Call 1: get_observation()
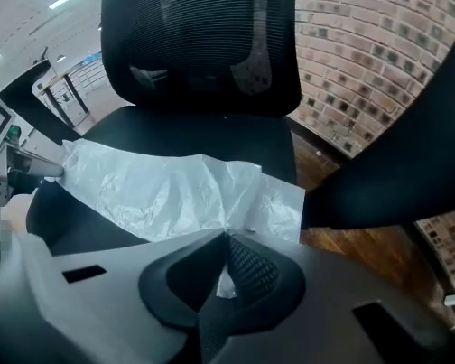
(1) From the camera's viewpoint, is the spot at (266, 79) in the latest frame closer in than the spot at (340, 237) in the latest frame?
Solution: Yes
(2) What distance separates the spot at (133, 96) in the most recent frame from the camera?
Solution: 11.1 inches
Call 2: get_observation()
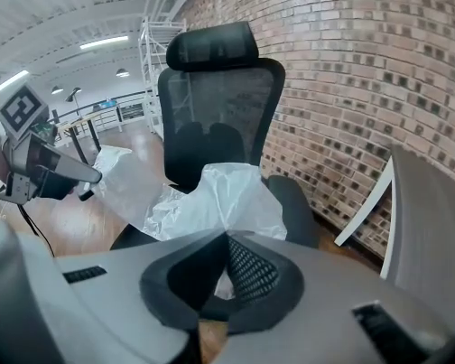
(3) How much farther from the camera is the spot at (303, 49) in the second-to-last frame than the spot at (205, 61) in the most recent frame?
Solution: 3.1 inches
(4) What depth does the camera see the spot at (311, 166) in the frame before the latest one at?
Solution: 28.1 inches
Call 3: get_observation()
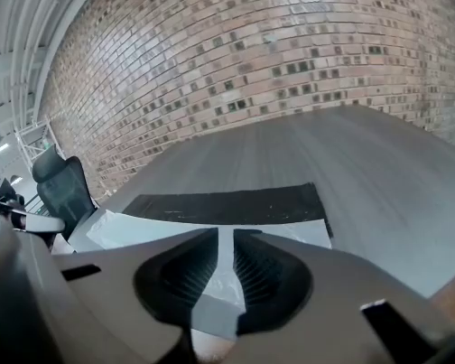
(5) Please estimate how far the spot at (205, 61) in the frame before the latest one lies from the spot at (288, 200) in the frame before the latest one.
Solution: 19.9 inches
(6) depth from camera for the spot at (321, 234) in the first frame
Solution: 20.9 inches
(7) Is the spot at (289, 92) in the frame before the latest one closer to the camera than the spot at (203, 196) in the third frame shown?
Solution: No
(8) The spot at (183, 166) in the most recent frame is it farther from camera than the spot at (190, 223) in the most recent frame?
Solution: Yes
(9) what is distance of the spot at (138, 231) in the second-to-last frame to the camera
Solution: 17.7 inches
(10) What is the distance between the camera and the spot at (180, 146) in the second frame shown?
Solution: 21.0 inches
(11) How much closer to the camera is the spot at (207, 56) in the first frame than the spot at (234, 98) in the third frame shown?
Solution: 18.4 inches
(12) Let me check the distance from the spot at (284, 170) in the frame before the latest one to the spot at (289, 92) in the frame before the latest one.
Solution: 23.0 inches
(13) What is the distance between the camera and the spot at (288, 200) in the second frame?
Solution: 10.1 inches
